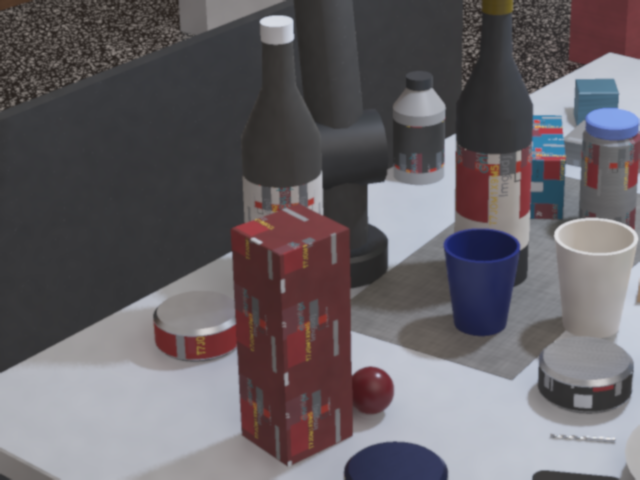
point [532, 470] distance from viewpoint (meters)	1.41
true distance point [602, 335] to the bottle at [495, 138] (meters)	0.22
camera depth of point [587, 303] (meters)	1.58
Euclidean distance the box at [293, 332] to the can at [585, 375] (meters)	0.28
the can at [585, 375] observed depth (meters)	1.48
